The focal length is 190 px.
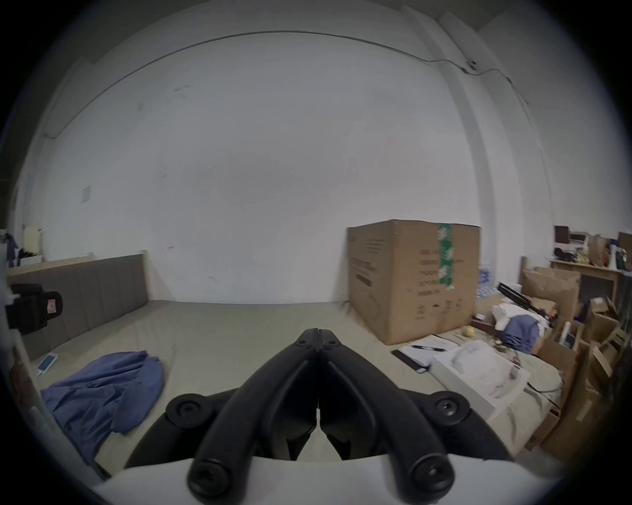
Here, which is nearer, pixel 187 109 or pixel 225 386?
pixel 225 386

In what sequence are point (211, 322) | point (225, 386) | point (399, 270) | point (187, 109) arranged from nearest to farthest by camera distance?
point (225, 386), point (399, 270), point (211, 322), point (187, 109)

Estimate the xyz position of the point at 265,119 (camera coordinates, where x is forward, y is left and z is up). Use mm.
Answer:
(1110, 365, 968)

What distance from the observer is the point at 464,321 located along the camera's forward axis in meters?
0.704

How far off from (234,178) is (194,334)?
3.203 feet

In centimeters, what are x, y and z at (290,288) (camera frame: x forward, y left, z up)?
(121.8, 16.5, -23.8)

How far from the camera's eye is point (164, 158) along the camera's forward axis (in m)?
1.023

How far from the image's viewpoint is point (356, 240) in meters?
1.065

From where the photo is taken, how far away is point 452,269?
0.668 meters

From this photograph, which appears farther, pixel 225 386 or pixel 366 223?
pixel 366 223

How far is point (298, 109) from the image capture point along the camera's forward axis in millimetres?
1131

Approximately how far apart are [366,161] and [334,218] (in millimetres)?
495

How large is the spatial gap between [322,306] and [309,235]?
46.6cm

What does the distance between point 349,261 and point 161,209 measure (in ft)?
4.667

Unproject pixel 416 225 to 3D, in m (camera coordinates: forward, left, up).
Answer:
(0.637, -0.379, 0.104)

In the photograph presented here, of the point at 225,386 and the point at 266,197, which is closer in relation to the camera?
the point at 225,386

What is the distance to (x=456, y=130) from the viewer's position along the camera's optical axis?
1.333 m

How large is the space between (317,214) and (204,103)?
1.345m

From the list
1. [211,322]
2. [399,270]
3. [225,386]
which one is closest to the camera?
[225,386]

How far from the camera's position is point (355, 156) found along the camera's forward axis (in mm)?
1212

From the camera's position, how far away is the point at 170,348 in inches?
21.03

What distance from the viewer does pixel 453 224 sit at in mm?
660

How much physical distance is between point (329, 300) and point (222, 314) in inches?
27.59
